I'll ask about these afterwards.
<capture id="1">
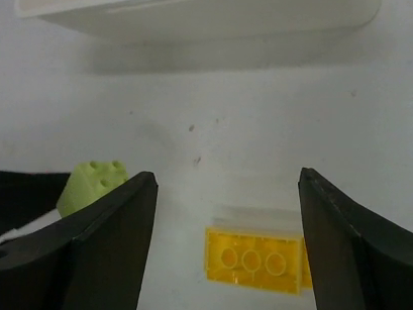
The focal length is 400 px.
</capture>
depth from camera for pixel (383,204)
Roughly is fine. 23 centimetres
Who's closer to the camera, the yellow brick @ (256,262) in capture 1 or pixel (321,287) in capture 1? pixel (321,287) in capture 1
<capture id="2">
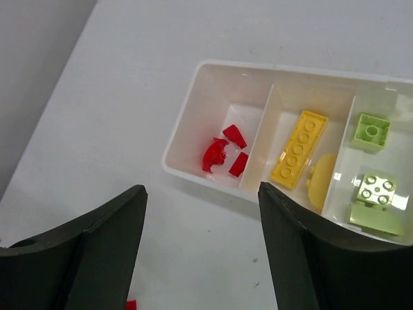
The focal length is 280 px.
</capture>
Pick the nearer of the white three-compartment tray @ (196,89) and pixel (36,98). the white three-compartment tray @ (196,89)
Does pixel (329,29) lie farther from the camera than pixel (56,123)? no
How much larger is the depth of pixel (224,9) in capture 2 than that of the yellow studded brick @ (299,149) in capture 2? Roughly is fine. 13 centimetres
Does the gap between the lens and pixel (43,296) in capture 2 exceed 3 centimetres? yes
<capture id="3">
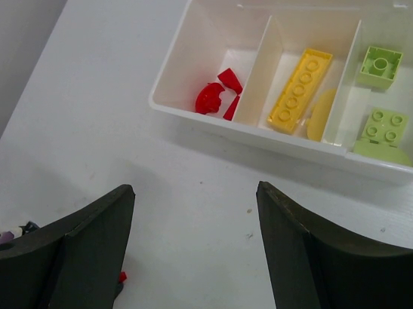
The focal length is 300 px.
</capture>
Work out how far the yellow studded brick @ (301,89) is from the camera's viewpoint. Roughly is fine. 33 centimetres
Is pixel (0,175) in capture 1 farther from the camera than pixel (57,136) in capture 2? no
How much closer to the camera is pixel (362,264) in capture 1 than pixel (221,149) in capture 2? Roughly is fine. 30 centimetres
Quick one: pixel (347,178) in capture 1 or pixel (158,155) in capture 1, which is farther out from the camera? pixel (158,155) in capture 1
